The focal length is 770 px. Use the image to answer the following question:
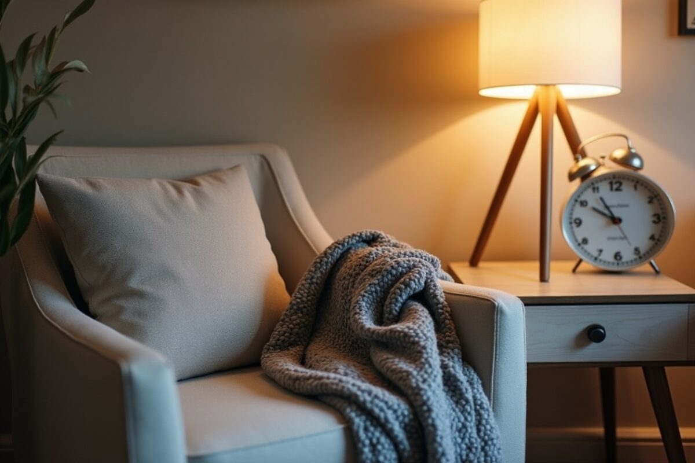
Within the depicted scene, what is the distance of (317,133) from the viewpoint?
202 centimetres

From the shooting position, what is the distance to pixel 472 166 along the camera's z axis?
2045mm

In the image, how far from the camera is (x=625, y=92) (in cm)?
199

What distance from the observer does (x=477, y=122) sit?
2029 millimetres

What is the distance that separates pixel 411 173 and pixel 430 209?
11 cm

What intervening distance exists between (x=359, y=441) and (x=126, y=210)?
0.64 metres

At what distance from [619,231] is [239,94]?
1.00 meters

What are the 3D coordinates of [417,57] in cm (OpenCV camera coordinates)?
(18, -45, 200)

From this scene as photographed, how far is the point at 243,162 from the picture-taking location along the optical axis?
1.84 meters

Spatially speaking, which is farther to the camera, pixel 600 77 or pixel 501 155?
pixel 501 155

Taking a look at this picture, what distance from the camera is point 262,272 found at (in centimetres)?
158

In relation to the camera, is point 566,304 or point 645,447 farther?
point 645,447

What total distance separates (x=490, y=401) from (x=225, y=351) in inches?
19.9

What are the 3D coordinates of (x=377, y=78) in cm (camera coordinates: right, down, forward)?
(8, -40, 200)

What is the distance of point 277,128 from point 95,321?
0.91 metres

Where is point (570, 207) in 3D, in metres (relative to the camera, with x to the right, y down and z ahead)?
(0.52, -0.06, 1.81)

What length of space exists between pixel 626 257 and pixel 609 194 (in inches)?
6.0

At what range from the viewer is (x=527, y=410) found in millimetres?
2068

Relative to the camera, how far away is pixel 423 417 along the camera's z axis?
1181 mm

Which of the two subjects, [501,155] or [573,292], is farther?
[501,155]

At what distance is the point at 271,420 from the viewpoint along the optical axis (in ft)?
3.82
